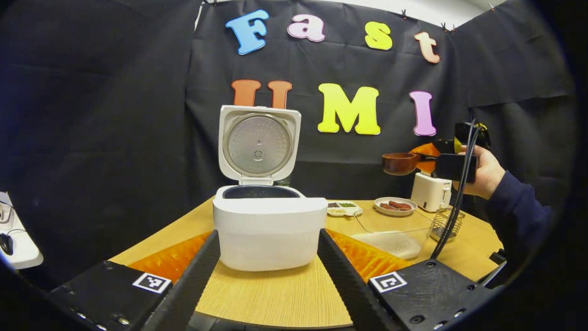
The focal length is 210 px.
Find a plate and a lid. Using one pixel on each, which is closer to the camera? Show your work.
Plate: pixel (383, 199), depth ≈ 79.3 cm
Lid: pixel (258, 128), depth ≈ 54.9 cm
Comparison: 54.9 < 79.3
Answer: lid
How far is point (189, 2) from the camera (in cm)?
84.3
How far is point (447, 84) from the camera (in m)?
0.840
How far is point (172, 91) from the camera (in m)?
0.895
